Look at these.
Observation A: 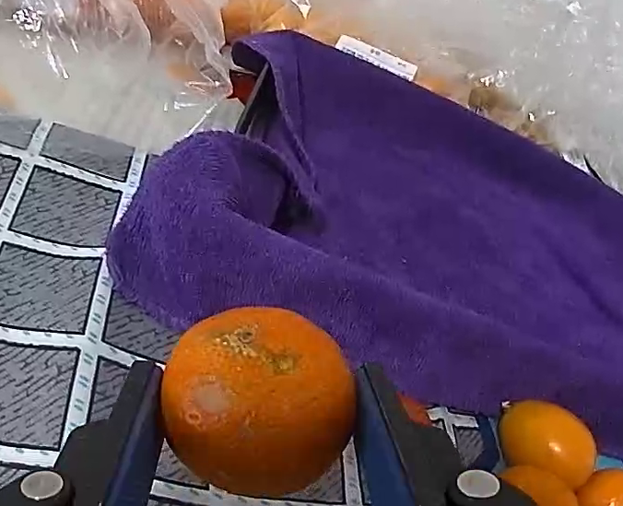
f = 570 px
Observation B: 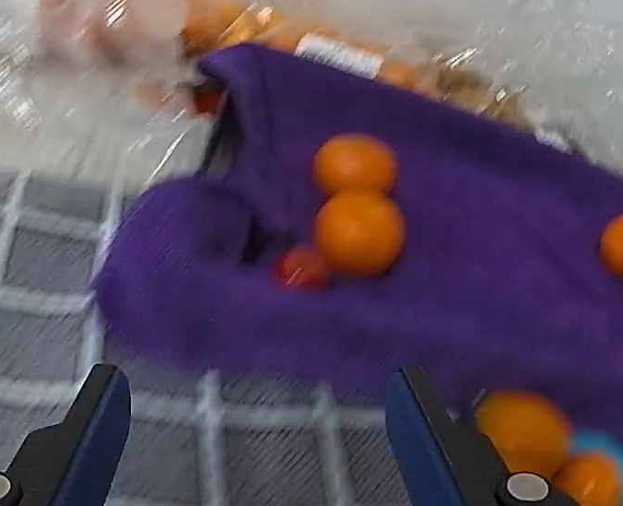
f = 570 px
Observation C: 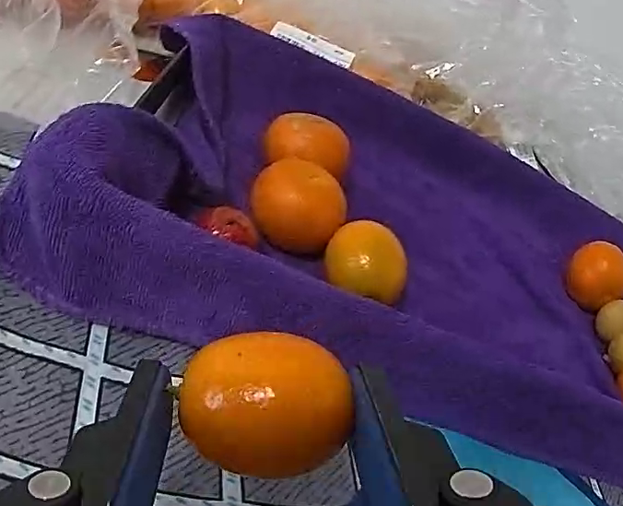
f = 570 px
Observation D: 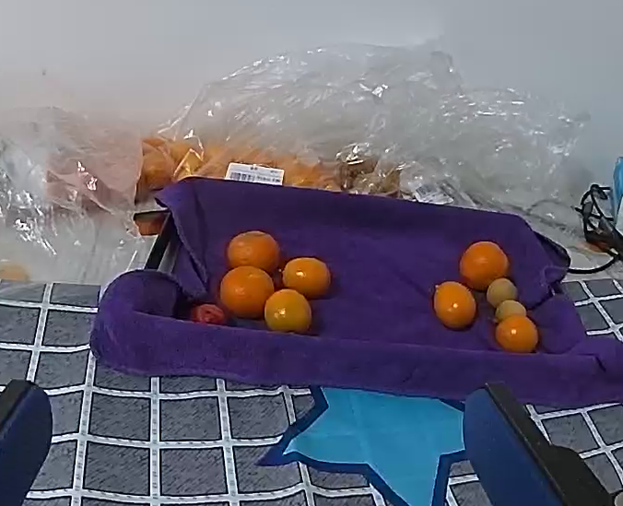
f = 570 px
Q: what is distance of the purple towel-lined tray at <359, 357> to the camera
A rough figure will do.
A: I'd estimate 35 cm.
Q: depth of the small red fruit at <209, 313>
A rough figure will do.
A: I'd say 38 cm.
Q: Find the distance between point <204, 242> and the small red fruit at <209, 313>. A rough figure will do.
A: Somewhere around 11 cm.
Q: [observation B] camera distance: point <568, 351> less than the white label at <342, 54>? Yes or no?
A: Yes.
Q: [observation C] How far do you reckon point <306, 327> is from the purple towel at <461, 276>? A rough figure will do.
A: 13 cm
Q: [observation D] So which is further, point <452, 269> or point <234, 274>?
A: The farther one is point <452, 269>.
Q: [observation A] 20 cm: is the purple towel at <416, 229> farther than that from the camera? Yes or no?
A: Yes.
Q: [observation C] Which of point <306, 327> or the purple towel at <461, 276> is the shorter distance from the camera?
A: It looks like point <306, 327> is nearer.
